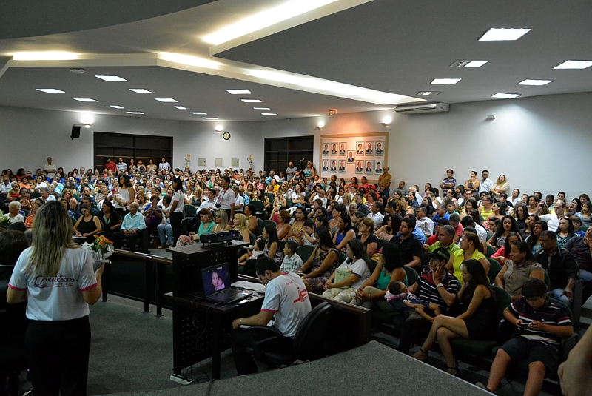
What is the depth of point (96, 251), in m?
3.146
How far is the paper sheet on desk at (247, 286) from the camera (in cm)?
377.1
